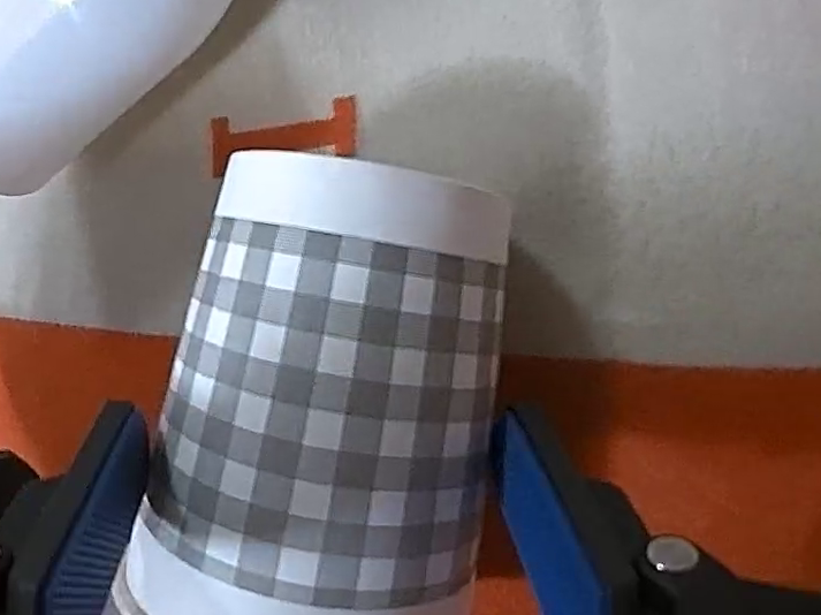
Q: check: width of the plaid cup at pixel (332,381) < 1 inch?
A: No
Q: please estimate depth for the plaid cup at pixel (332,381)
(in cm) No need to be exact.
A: About 10 centimetres
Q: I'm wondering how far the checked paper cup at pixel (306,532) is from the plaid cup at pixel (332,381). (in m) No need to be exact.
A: About 0.02 metres
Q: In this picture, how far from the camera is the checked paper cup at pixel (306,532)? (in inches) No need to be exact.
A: About 4 inches
